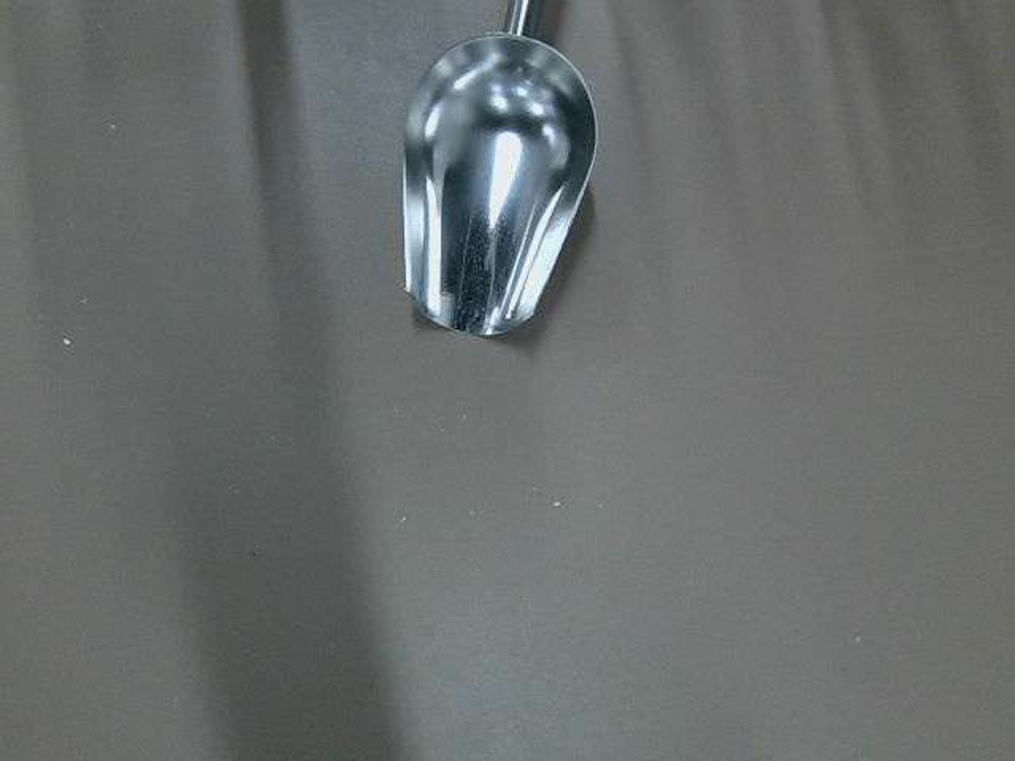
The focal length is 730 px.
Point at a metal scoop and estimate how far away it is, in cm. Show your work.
Location: (501, 114)
Endpoints: (404, 161), (589, 172)
Size in pixels = sqrt((589 - 404)**2 + (172 - 161)**2) = 185 px
Actual size ~ 9.4 cm
Distance = focal length * actual size / size in pixels = 730 * 9.4 / 185 = 37.1 cm
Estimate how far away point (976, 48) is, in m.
0.425
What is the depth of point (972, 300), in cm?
41.4
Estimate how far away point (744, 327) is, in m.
0.406
